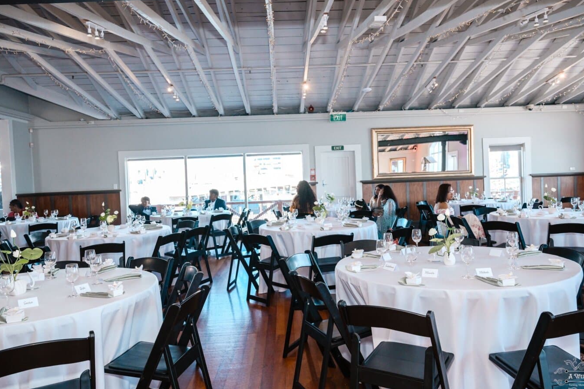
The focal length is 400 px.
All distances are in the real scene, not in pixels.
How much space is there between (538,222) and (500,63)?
5.07 m

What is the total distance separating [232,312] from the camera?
465 cm

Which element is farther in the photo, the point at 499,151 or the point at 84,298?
the point at 499,151

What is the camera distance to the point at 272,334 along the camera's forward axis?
3.94m

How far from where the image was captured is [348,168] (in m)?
11.3

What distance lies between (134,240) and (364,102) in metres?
7.70

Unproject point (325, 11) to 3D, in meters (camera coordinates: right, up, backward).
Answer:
(0.49, 2.71, -5.94)

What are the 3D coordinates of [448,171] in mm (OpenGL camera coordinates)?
(4394, 645, -11234)

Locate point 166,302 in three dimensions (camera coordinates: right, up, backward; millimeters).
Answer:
(-1062, -916, -3403)

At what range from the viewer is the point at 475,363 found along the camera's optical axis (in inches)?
87.5

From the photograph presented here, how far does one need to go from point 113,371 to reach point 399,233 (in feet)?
10.4

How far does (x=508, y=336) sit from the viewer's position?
2231mm

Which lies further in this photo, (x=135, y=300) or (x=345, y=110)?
(x=345, y=110)

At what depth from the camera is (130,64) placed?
8890mm

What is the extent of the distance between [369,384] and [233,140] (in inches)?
380

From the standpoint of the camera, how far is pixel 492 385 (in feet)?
7.22

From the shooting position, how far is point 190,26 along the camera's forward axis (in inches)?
301

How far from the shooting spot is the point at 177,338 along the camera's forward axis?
4.02 m

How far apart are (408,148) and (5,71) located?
10.0 m

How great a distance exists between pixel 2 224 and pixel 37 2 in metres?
5.43

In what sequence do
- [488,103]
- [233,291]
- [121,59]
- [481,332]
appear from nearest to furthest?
[481,332] → [233,291] → [121,59] → [488,103]

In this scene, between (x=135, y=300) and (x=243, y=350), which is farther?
(x=243, y=350)

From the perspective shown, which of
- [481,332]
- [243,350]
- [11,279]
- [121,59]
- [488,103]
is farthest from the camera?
[488,103]
